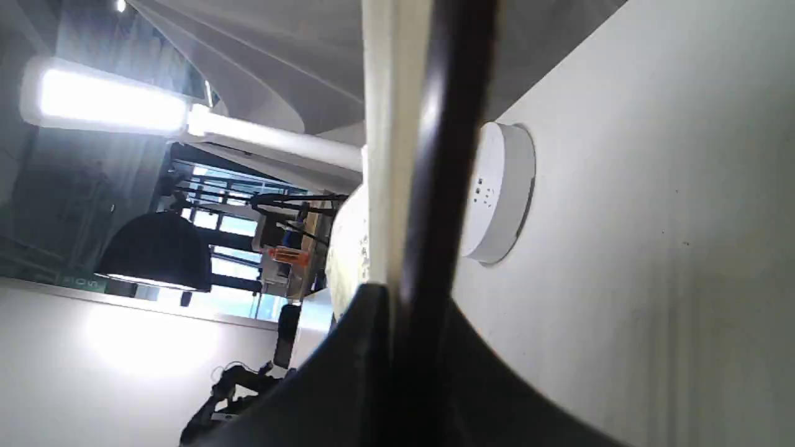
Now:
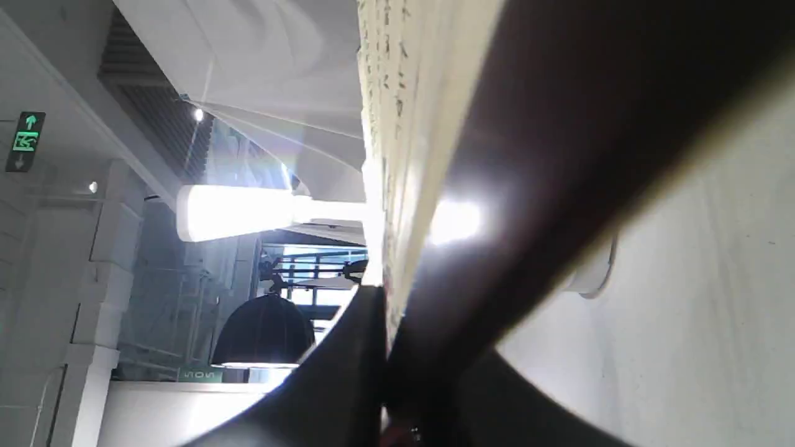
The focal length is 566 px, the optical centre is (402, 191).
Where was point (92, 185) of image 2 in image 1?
out of view
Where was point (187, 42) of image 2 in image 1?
out of view
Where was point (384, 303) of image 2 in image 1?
on the gripper
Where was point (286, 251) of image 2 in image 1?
[196, 170]
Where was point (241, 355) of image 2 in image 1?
[129, 268]
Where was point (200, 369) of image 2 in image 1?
[83, 276]
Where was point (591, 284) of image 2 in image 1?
[491, 255]
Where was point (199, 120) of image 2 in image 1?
[120, 11]
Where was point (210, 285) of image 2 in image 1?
[106, 191]
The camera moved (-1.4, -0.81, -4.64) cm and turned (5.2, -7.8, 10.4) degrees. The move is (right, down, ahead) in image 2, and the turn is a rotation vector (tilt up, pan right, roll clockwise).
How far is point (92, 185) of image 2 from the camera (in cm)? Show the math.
In image 1: out of view, so can't triangulate
Depth by eye ≈ 407.6 cm
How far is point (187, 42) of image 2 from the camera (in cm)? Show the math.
In image 1: out of view, so can't triangulate
Depth by eye ≈ 170.8 cm
